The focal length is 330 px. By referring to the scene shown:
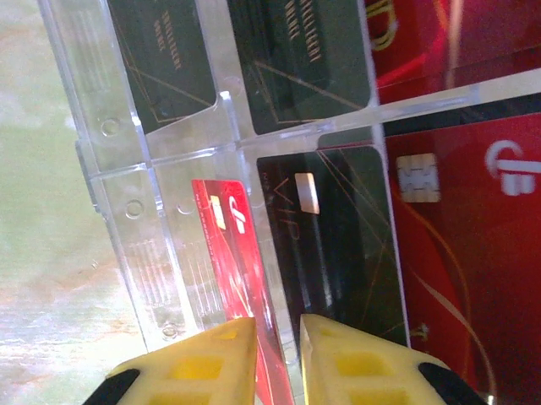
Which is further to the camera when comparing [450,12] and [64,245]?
[64,245]

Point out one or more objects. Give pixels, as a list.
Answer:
- red card [228,245]

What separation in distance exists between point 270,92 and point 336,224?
39 mm

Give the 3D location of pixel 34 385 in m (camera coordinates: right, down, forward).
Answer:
(-0.110, 0.084, 0.150)

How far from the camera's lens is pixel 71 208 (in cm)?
14.3

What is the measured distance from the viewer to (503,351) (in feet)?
0.234

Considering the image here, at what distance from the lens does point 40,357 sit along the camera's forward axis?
0.149 m

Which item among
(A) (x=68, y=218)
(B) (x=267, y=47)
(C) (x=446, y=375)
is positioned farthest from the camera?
(A) (x=68, y=218)

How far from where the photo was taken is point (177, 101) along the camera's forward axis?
3.78 inches

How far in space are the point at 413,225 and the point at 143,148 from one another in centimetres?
11.6

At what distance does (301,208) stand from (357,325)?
3.4cm

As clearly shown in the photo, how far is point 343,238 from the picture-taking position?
8.2cm

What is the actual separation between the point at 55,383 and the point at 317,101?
17.3 centimetres

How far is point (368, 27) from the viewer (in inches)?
2.85

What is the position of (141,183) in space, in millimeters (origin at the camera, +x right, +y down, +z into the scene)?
(-59, -9, 148)

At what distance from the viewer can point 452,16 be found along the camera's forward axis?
6.2 centimetres

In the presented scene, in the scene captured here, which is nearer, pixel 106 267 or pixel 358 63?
pixel 358 63

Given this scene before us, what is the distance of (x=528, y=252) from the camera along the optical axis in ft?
0.207
